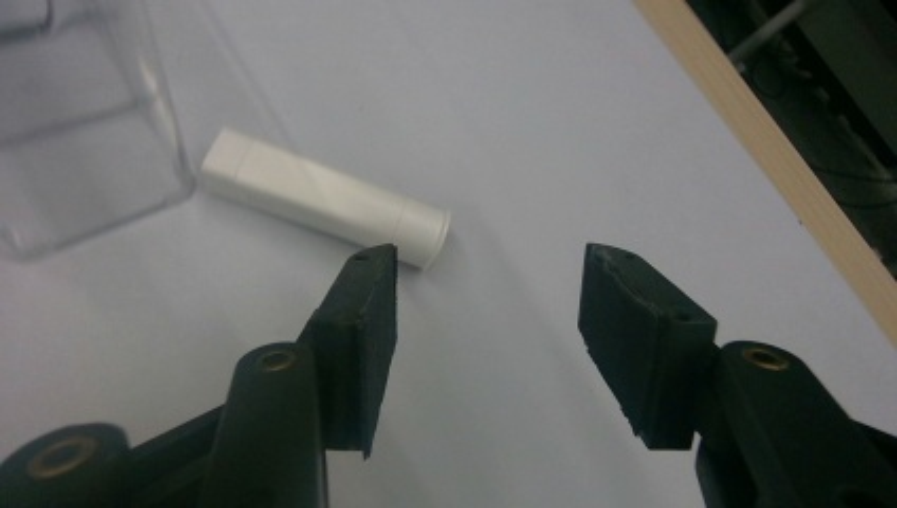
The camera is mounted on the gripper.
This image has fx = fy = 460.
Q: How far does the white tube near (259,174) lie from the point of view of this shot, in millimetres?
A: 159 mm
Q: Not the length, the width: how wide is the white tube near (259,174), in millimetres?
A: 22 mm
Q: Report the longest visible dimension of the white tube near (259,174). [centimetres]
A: 8.6 cm
